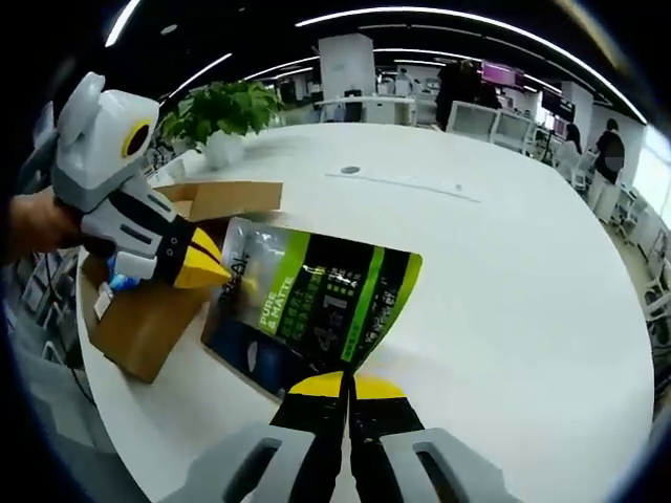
Q: the depth at the spot at (451, 294), in metres? Leave out the unit.
A: 0.197
Q: Who's farther from the camera here, the spot at (358, 119) or the spot at (209, 199)?
A: spot at (358, 119)
Q: between the spot at (213, 384) and the spot at (388, 100) which is further from camera
A: spot at (388, 100)
Q: Distance of the spot at (273, 390) from the lens, in metres? Leave out the unit.
A: 0.140
Q: Please tell me the depth of the spot at (362, 84) as seen from the camera. Use metres. Leave out the unit.
A: 3.867
